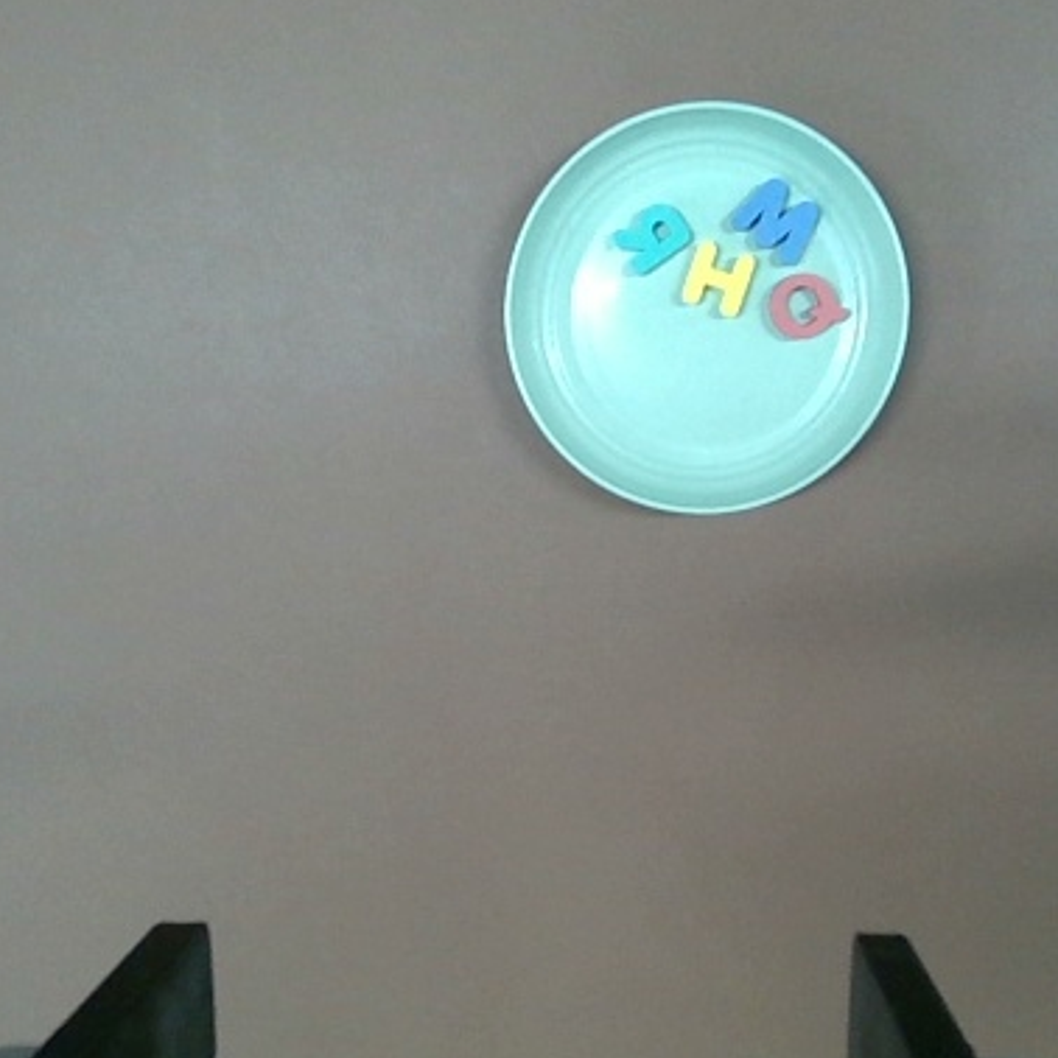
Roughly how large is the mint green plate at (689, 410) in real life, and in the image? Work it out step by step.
True size ≈ 19.9 cm
Opposite edges: (561, 452), (850, 163)
Size in the image = sqrt((850 - 561)^2 + (452 - 163)^2) = 409 px
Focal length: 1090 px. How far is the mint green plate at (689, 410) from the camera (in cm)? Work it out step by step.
Depth = focal length * true size / size in the image = 1090 * 19.9 / 409 = 53.0 cm
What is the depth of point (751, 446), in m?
0.567
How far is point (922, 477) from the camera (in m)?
0.574
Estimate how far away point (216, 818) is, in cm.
63.8
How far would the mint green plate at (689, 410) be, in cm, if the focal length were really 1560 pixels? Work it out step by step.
Depth = focal length * true size / size in the image = 1560 * 19.9 / 409 = 75.9 cm
